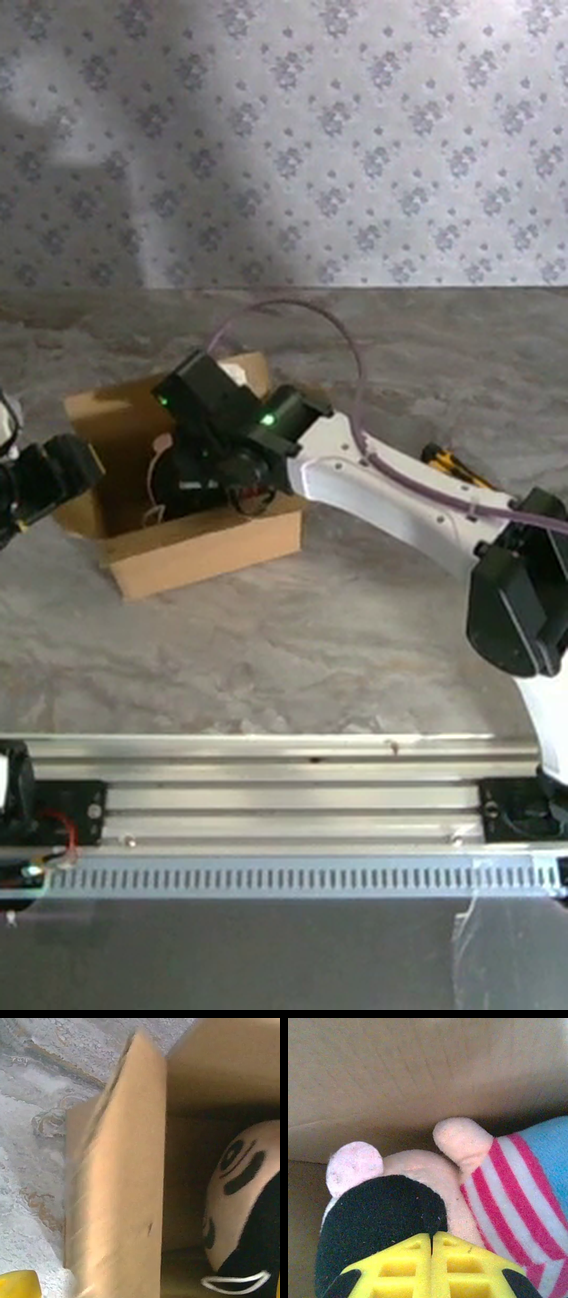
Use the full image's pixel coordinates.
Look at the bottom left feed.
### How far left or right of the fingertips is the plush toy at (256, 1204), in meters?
Roughly 0.054 m to the right.

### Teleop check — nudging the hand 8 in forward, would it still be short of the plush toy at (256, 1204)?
no

